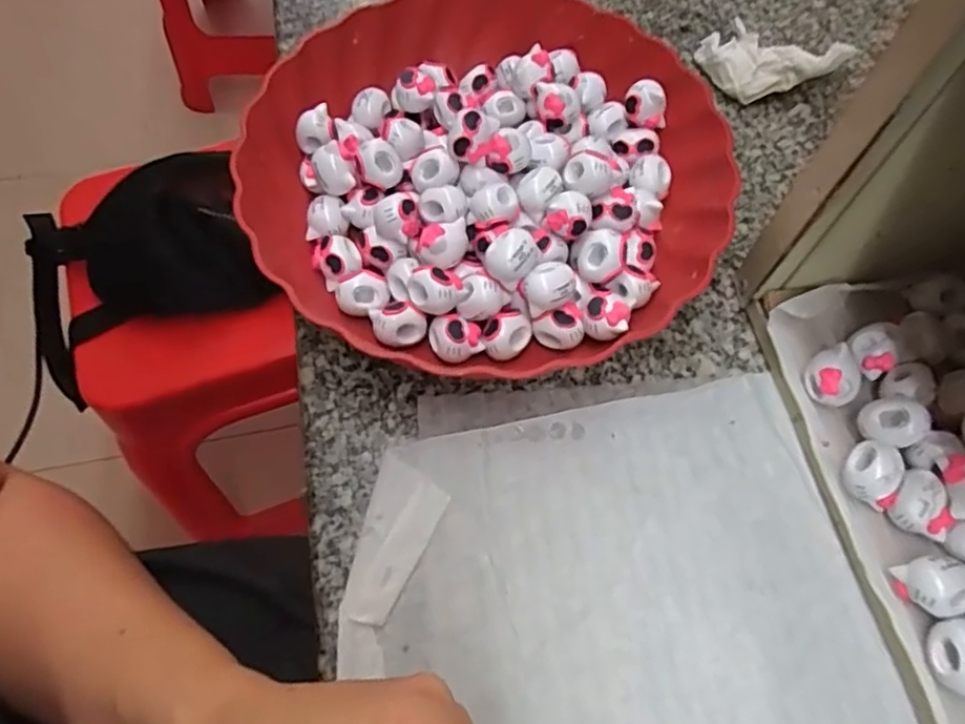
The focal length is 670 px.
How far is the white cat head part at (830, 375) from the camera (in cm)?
30.1
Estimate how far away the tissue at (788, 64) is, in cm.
41.5
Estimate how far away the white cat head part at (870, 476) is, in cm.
28.1
